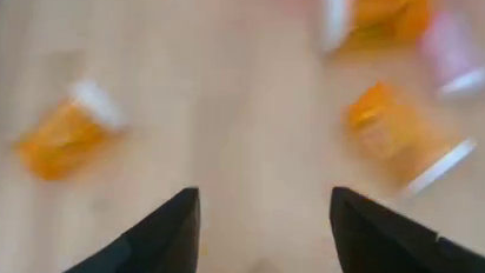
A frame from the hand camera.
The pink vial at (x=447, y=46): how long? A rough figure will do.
around 2 in
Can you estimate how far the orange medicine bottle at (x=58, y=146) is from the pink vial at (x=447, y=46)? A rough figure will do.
Approximately 11 in.
